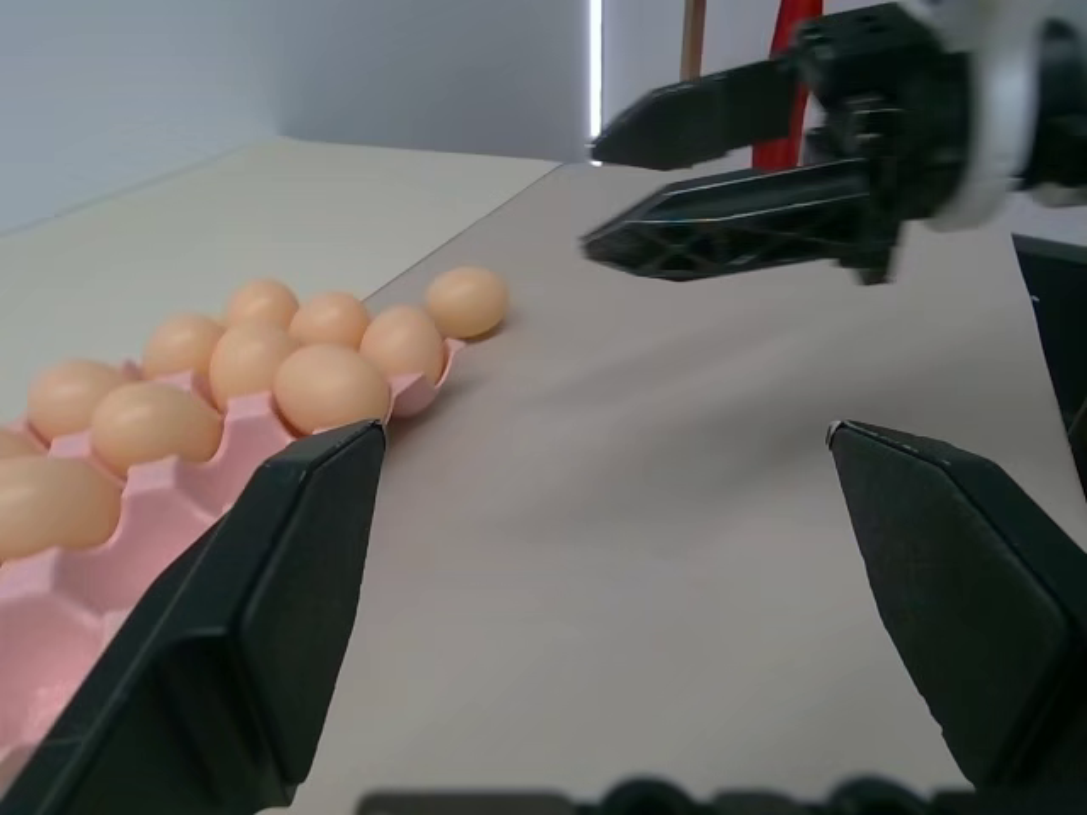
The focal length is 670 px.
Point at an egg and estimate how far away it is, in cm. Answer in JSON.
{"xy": [326, 389], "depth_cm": 26.7}
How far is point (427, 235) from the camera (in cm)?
52.8
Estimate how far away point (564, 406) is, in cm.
32.4
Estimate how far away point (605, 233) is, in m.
0.18
